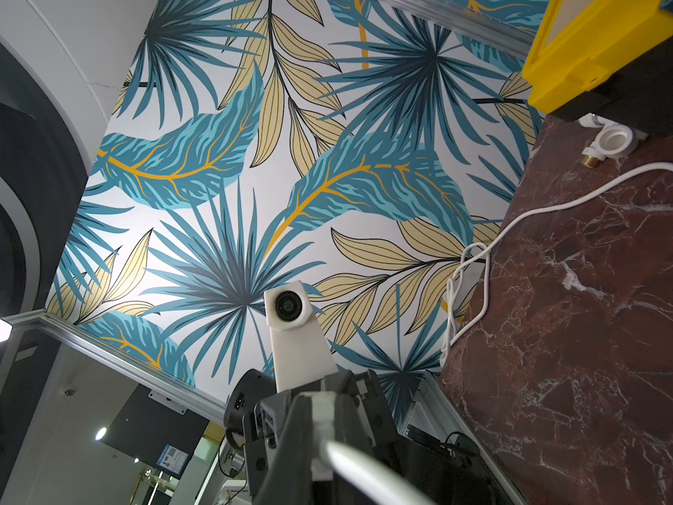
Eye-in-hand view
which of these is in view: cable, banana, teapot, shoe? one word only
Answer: Cable
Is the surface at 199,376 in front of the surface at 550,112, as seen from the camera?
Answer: No
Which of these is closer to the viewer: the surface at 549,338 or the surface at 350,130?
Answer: For the surface at 549,338 versus the surface at 350,130, closer to the camera is the surface at 549,338.
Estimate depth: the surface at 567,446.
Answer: The surface at 567,446 sits 32.4 centimeters from the camera.
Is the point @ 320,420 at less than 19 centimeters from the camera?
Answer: Yes
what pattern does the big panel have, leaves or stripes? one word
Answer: Leaves
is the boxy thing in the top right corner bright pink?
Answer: No, it's yellow and black.
